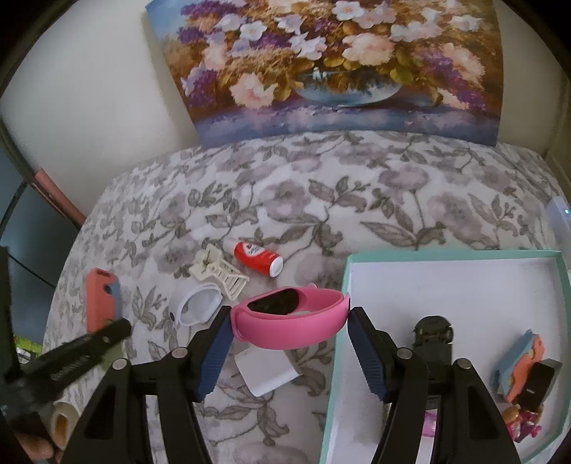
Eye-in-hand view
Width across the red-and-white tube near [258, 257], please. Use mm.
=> around 25 mm
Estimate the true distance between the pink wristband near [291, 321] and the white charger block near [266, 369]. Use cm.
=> around 9.1 cm
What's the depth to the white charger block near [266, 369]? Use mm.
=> around 156 mm
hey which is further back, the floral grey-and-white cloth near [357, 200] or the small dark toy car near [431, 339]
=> the floral grey-and-white cloth
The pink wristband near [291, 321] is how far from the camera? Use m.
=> around 0.094 m
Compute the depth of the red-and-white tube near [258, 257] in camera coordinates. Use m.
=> around 0.218 m
